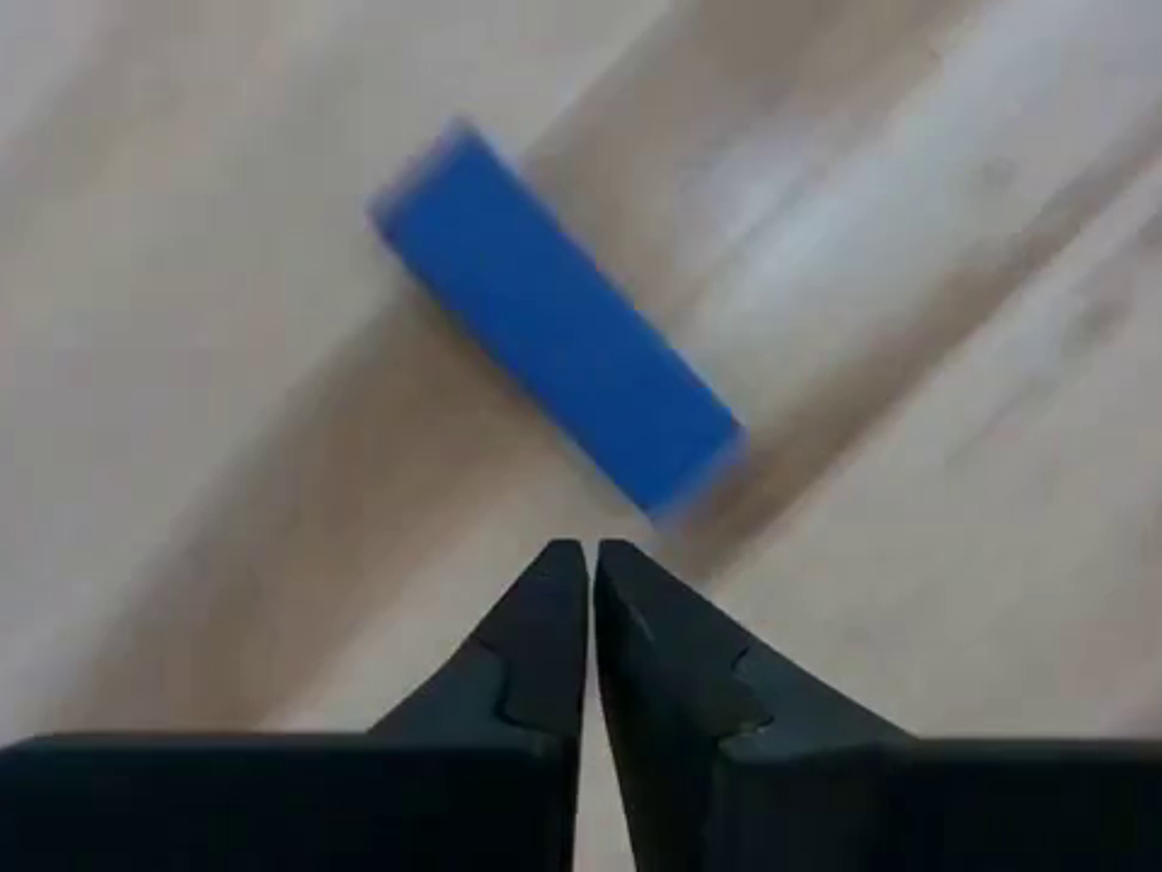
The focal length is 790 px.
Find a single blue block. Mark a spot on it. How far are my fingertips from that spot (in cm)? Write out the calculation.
Where the fingertips would meet: at (595, 579), depth ≈ 11.0 cm
Single blue block: at (555, 320), depth ≈ 15.3 cm
Forward = object depth - fingertip depth = 15.3 - 11.0 = 4.3 cm
Right of the fingertips ≈ -0.4 cm
Down from the fingertips ≈ -4.3 cm
Straight-line distance = sqrt(forward^2 + right^2 + down^2) = sqrt(4.3^2 + (-0.4)^2 + (-4.3)^2) = 6.1 cm
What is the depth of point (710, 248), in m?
0.157
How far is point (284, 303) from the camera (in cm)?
15.6
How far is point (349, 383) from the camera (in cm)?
15.9
